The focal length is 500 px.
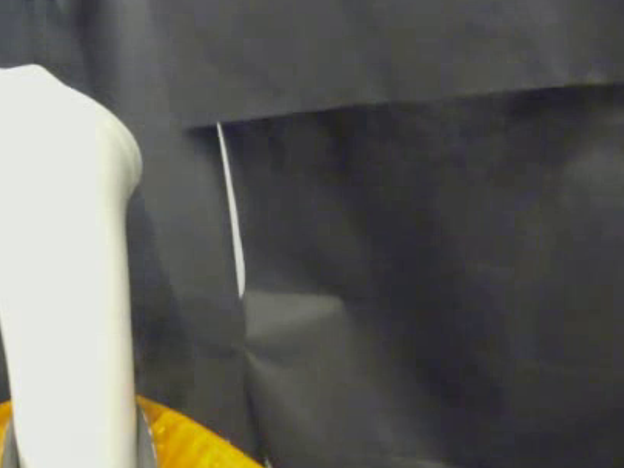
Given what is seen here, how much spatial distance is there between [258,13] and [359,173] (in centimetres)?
32.5

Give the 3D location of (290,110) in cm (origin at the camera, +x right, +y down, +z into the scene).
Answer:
(-2.4, -20.9, 72.9)

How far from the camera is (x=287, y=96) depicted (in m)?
0.722

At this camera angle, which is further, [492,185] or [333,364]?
[333,364]

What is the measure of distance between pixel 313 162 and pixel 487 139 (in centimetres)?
35.2

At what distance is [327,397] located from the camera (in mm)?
1019

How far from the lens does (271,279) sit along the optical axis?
40.86 inches

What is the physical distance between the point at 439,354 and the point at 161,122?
71.9 cm

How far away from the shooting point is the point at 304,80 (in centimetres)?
69.4

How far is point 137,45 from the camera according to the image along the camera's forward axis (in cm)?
87.4

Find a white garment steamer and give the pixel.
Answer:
(48,291)

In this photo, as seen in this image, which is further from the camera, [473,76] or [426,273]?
[426,273]

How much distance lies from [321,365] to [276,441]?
26.3 cm

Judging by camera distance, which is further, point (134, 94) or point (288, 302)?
point (288, 302)

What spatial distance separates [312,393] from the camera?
40.72 inches

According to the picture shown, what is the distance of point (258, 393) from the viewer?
42.23 inches

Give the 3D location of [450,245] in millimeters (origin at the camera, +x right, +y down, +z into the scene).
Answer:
(218, 22, 737)

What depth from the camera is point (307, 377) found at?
1033mm
